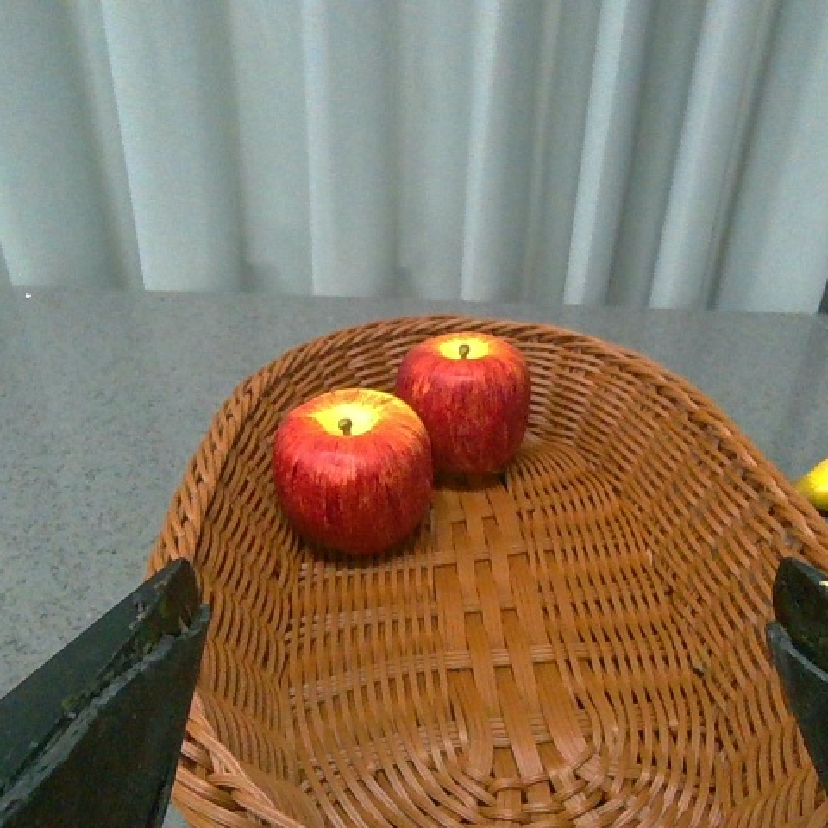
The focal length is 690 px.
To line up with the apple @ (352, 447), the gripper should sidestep left.
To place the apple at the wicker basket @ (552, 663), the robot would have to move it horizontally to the right in the image.
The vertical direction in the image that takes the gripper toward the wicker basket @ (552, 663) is down.
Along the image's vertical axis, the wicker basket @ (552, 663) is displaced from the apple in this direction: down.
